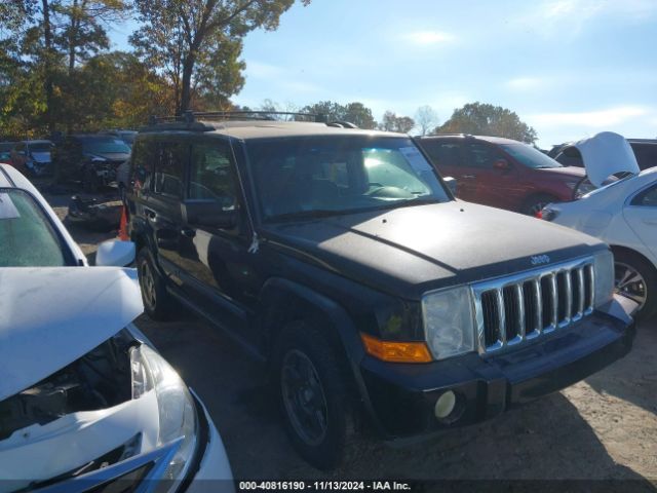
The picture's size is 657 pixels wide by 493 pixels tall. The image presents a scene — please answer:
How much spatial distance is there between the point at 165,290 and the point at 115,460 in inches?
133

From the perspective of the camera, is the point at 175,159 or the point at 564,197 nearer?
the point at 175,159

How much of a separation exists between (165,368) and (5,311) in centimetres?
71

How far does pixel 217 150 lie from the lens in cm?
384

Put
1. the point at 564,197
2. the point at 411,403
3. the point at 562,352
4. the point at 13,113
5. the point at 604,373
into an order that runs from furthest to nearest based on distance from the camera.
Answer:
the point at 13,113, the point at 564,197, the point at 604,373, the point at 562,352, the point at 411,403

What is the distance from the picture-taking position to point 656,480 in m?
2.81

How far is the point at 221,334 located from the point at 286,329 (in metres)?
1.08

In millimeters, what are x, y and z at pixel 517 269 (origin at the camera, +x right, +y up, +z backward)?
(970, -118, -2658)

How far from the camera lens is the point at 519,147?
380 inches

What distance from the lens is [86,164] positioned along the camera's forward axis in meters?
14.8

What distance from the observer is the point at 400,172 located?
4.06 meters

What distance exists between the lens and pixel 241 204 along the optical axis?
3.45 metres

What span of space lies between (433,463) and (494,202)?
7.04 meters

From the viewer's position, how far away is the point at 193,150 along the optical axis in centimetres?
420

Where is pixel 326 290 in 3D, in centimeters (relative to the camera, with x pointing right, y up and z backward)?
(-1, -23, -270)

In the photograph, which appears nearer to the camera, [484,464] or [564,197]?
[484,464]

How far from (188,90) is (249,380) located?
16.4 m

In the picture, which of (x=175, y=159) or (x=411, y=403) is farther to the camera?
(x=175, y=159)

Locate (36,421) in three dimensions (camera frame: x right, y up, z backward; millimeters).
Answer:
(-1093, -655, -1942)

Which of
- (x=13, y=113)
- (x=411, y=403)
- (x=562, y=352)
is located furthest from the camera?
(x=13, y=113)

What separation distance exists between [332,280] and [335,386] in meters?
0.54

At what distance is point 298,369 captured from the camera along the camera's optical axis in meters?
3.04

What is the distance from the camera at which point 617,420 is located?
133 inches
